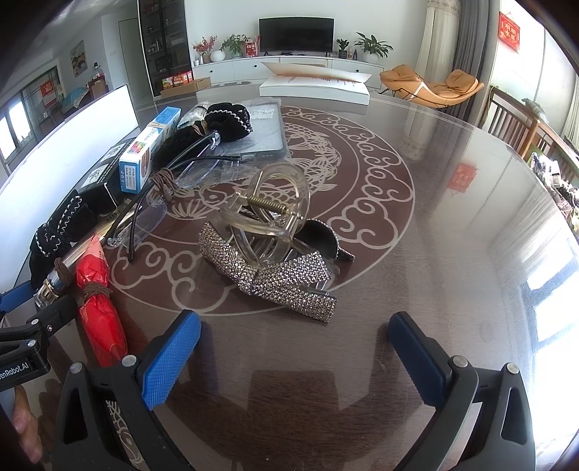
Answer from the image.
From the camera's point of view, which is nearer: pixel (269, 420) or pixel (136, 168)? pixel (269, 420)
How far from the camera would you say pixel (380, 427) is (cm)? 8.0
What distance separates pixel (258, 147) from the camera (cm)? 20.3
Does the camera see pixel (454, 260) at a greater distance than pixel (217, 254)? (yes/no) yes
